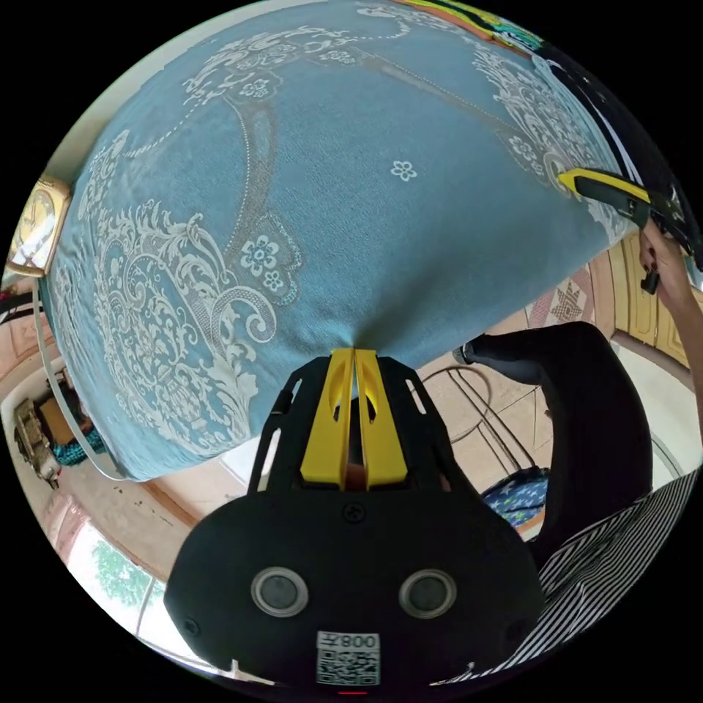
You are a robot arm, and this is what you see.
The image puts the surface at x=509, y=271 at a depth of 7.7 in.
Seen from the camera, the surface at x=430, y=294 lies at a depth of 8.3 in.
Seen from the camera, the surface at x=337, y=227 lies at a depth of 7.5 in.
Looking through the camera, the surface at x=312, y=280 is about 8.3 in away.
From the look of it, the surface at x=508, y=220 is 6.7 in from the camera.
The surface at x=270, y=261 is at a depth of 8.1 in.
